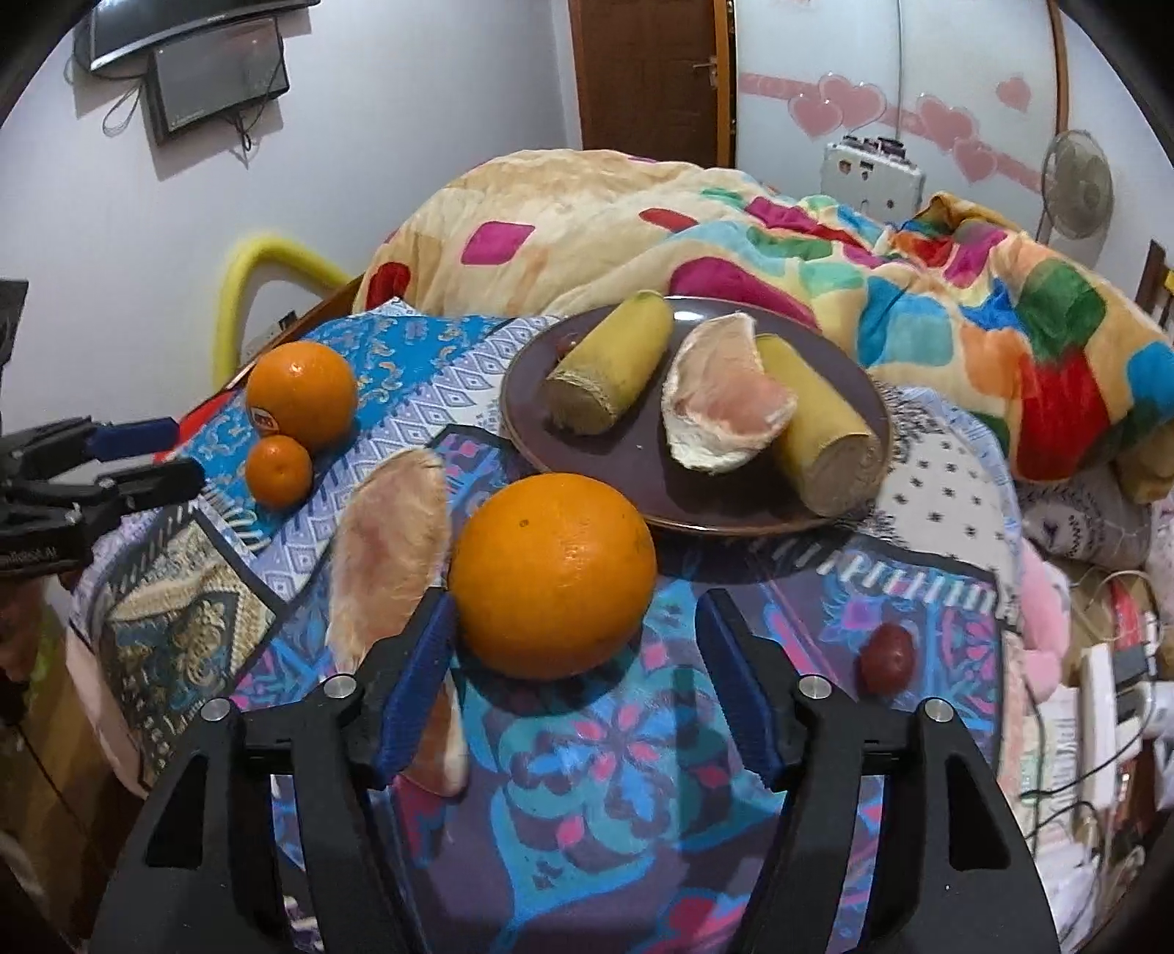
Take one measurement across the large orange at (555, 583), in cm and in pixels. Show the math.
True size ≈ 5.5 cm
Edges: (526, 479), (581, 672)
Size in pixels = √((581 − 526)² + (672 − 479)²) = 201 px
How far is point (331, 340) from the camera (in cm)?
33.1
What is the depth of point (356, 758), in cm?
5.7
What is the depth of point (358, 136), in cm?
102.6
